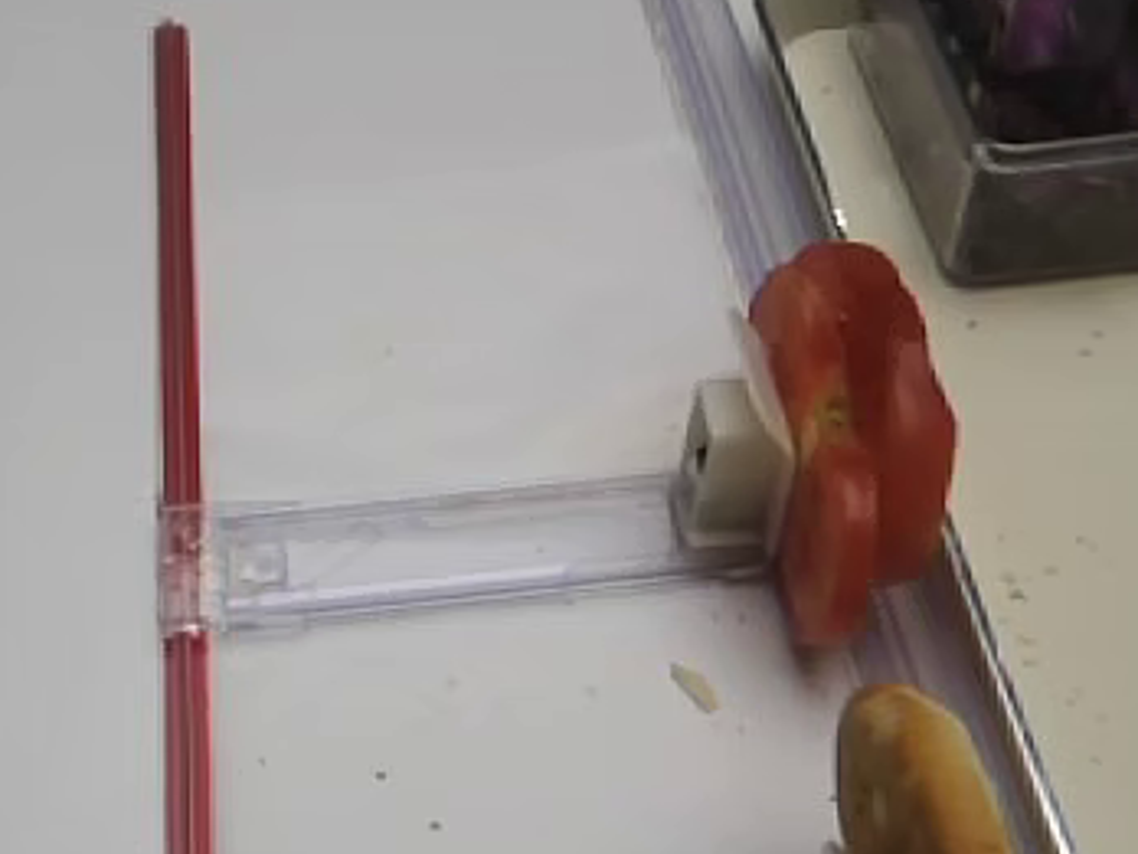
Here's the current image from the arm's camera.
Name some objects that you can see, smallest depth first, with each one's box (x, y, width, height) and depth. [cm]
- red tomato slice: [778, 435, 98, 213]; 34.8 cm
- red tomato slice: [752, 242, 206, 340]; 36.7 cm

